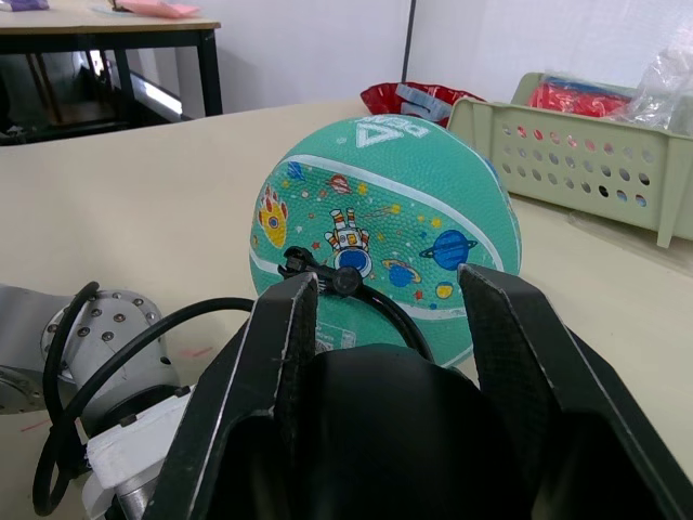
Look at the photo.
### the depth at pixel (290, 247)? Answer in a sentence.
Its depth is about 21.7 cm.

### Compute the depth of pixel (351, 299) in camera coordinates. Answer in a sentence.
The camera is 21.1 cm from pixel (351, 299).

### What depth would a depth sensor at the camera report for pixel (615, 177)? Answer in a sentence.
I'd say 45.3 cm.

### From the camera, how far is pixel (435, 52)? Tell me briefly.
97.7 cm, roughly.

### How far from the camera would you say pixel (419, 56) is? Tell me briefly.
101.5 cm or so.

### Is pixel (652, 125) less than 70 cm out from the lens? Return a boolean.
True

